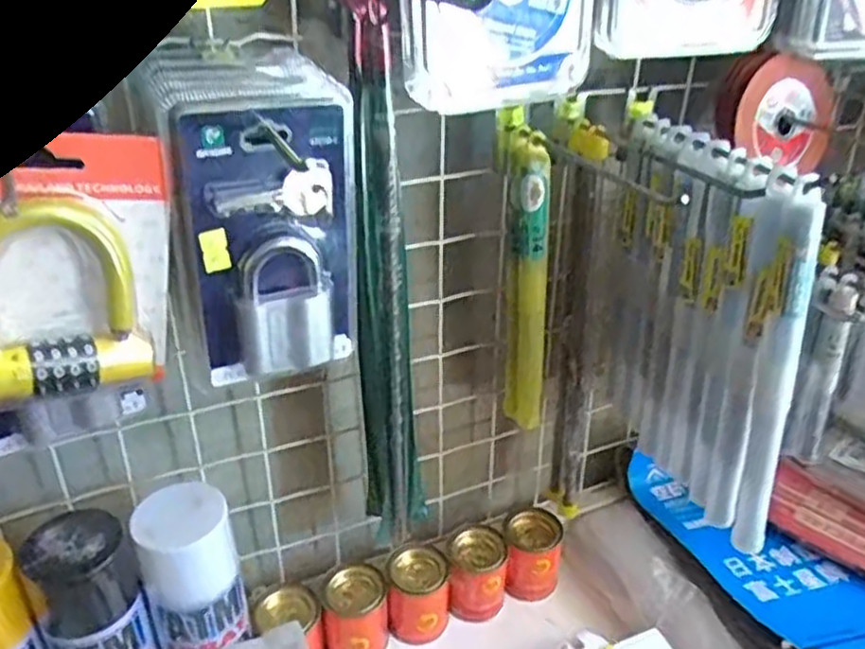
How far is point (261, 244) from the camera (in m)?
0.352
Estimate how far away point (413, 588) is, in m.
0.608
